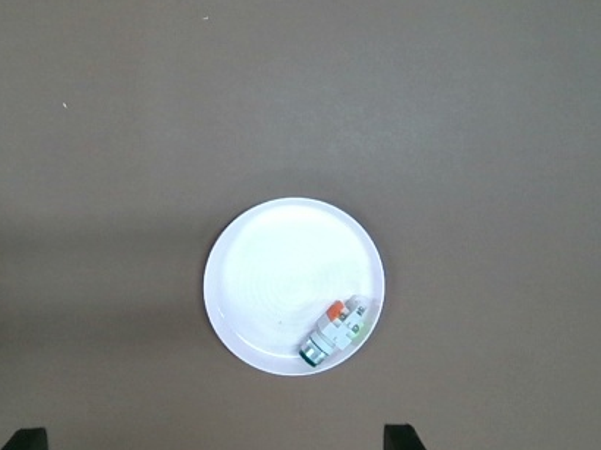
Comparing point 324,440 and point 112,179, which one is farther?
point 324,440

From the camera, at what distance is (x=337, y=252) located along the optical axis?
59.2cm

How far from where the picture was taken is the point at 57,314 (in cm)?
57.9

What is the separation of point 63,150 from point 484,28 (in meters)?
0.444

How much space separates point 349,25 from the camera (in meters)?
0.576

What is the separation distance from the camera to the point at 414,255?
1.980ft

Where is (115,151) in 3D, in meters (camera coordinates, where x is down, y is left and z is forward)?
(-0.075, 0.190, 0.568)

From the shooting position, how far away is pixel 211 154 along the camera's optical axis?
0.577 meters

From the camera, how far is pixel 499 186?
60.4 centimetres

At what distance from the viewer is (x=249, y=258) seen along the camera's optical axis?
586 millimetres

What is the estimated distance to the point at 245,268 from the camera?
1.923 feet

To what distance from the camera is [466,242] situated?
60.7cm

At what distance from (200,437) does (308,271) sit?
0.216m

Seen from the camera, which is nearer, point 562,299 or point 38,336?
point 38,336

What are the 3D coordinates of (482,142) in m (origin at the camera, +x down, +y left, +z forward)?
(-0.084, -0.186, 0.598)

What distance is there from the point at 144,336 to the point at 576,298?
46.0 cm

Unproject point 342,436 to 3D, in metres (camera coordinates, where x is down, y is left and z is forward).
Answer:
(0.228, -0.044, 0.615)

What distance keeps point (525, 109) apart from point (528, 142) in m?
0.034

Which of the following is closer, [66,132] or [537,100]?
[66,132]

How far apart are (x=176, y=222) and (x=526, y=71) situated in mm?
389

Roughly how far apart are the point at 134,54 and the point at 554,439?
0.605m
